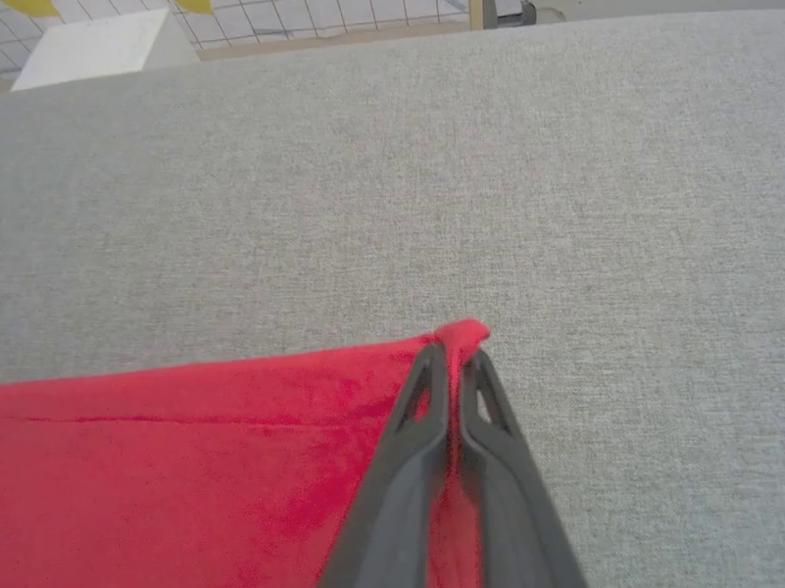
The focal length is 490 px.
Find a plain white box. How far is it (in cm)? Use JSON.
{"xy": [123, 43], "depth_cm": 69.7}
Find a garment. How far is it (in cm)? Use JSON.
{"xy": [75, 523], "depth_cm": 16.0}
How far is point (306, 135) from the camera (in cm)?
24.7
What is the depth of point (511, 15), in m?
0.742
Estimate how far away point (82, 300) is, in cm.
20.9
